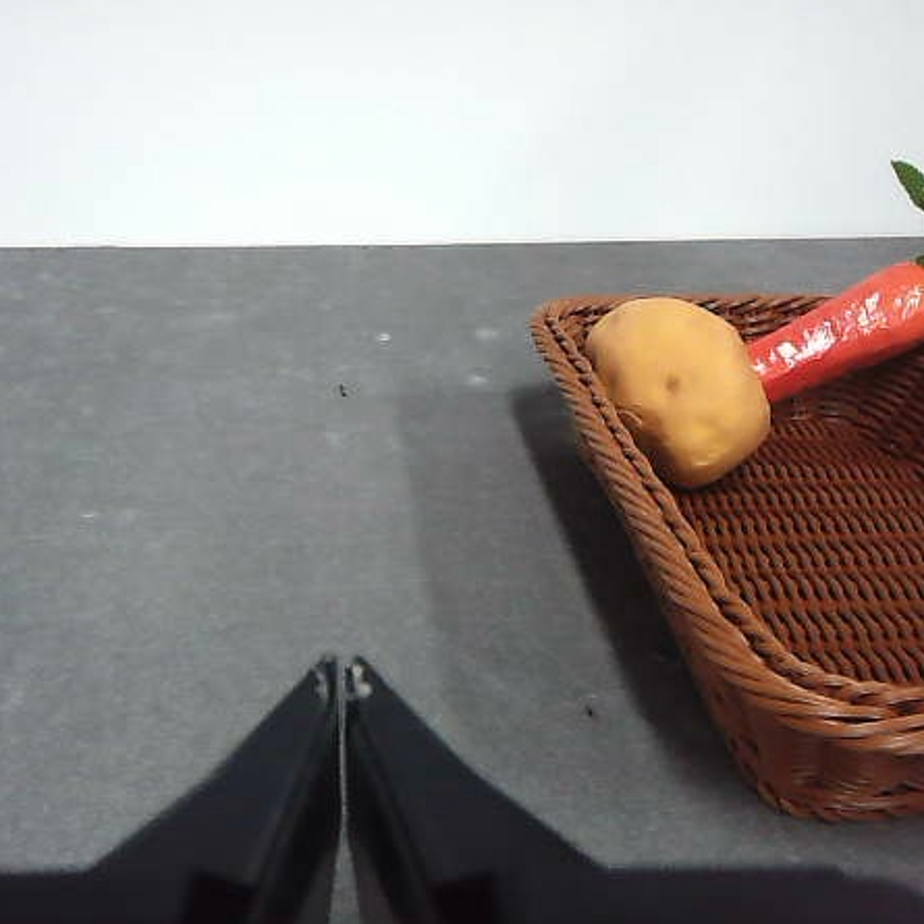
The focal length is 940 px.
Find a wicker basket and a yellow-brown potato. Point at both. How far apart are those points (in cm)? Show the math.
Wicker basket: at (821, 580), depth ~ 34.5 cm
Yellow-brown potato: at (669, 362), depth ~ 37.6 cm
Offset in the image plane ~ 9.5 cm
Depth offset = 37.6 - 34.5 = 3.1 cm
Straight-line distance = sqrt(offset in the image plane**2 + depth offset**2) = sqrt(9.5**2 + 3.1**2) = 10.0 cm
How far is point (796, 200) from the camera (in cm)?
74.5
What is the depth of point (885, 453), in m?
0.425
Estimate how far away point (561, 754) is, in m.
0.287
